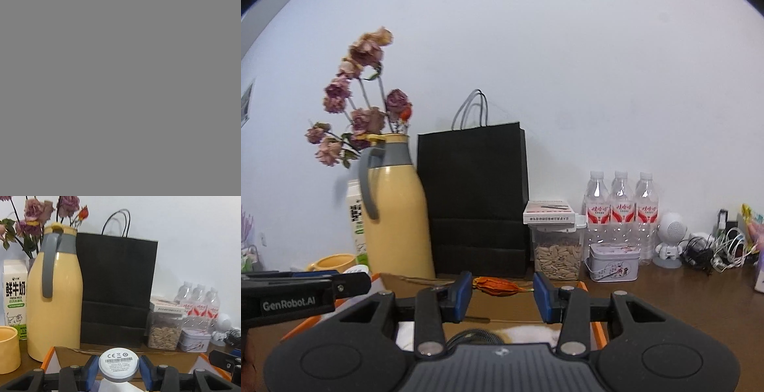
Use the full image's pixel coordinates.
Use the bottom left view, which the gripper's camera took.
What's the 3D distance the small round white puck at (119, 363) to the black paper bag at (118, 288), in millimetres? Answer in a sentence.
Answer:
Between the small round white puck at (119, 363) and the black paper bag at (118, 288), the distance is 358 mm.
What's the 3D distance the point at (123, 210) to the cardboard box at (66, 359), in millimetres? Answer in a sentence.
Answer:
Between the point at (123, 210) and the cardboard box at (66, 359), the distance is 513 mm.
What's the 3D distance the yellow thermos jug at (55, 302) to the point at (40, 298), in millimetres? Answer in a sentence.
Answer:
Between the yellow thermos jug at (55, 302) and the point at (40, 298), the distance is 32 mm.
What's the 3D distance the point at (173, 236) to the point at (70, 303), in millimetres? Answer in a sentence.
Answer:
Between the point at (173, 236) and the point at (70, 303), the distance is 449 mm.
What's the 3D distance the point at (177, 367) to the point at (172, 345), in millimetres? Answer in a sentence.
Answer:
Between the point at (177, 367) and the point at (172, 345), the distance is 165 mm.
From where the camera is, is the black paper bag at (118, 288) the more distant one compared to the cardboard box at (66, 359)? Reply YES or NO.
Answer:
YES
